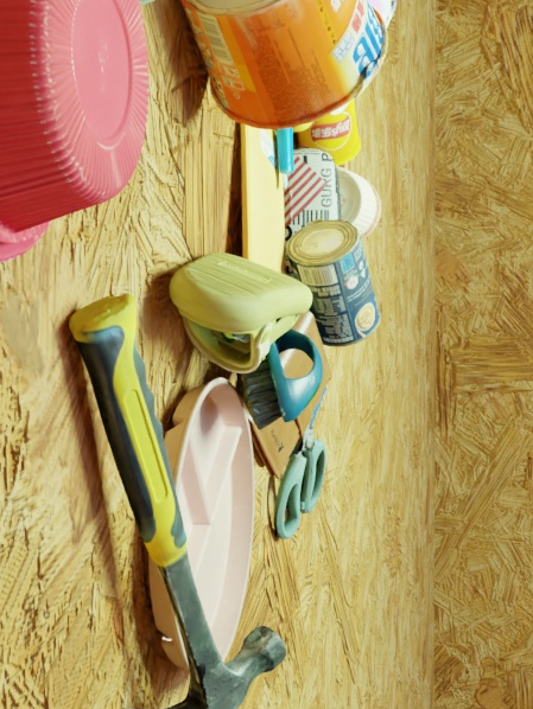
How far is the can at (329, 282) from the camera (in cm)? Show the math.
Edges: (312, 222), (357, 342)
Real size across the view ~ 13.0 cm
Apparent size = sqrt((357 - 312)**2 + (342 - 222)**2) = 128 px
Focal length ~ 1090 px
Depth = focal length * real size / apparent size = 1090 * 13.0 / 128 = 110.7 cm
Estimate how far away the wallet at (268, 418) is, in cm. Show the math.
Edges: (311, 312), (274, 477)
Real size across the view ~ 16.0 cm
Apparent size = sqrt((311 - 274)**2 + (477 - 312)**2) = 169 px
Depth = focal length * real size / apparent size = 1090 * 16.0 / 169 = 103.2 cm
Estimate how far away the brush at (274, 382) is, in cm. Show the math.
Edges: (317, 348), (250, 418)
Real size across the view ~ 8.2 cm
Apparent size = sqrt((317 - 250)**2 + (418 - 348)**2) = 97 px
Depth = focal length * real size / apparent size = 1090 * 8.2 / 97 = 92.1 cm
